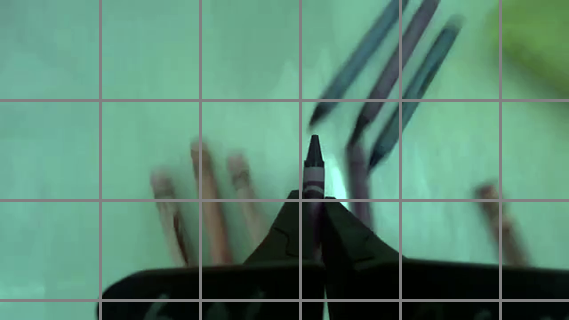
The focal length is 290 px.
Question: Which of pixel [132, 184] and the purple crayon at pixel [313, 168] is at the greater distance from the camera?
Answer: Pixel [132, 184].

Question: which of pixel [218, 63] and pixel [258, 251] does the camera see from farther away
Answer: Pixel [218, 63].

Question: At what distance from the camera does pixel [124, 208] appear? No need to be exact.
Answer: About 15 cm.

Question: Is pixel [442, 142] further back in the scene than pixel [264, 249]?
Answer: Yep.

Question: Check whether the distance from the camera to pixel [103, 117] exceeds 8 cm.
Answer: Yep.

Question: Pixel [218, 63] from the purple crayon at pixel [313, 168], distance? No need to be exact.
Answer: About 10 cm.

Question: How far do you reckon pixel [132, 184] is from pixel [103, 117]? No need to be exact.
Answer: About 4 cm.

